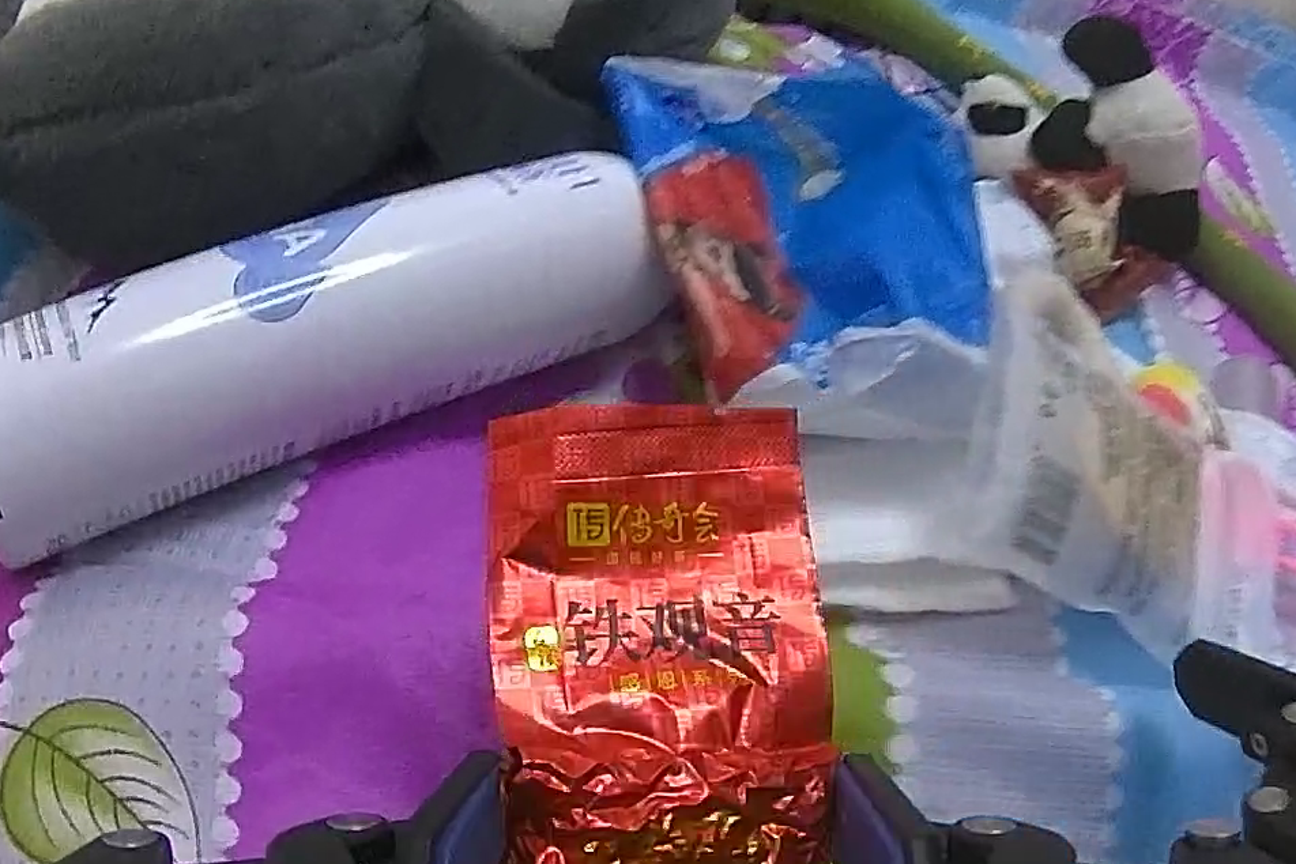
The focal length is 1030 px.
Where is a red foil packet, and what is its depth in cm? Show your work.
Pixel: (656, 627)
Edge pixels: (500, 723), (831, 717)
Apparent size = √((831 − 500)² + (723 − 717)²) = 331 px
Real size ≈ 5.1 cm
Depth = focal length × real size / apparent size = 1030 × 5.1 / 331 = 15.9 cm
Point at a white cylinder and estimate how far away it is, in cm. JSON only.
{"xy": [172, 383], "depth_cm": 21.7}
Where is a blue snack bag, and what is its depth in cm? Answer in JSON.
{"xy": [814, 217], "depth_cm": 29.5}
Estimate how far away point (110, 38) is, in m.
0.213
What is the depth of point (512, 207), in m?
0.265
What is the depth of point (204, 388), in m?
0.222
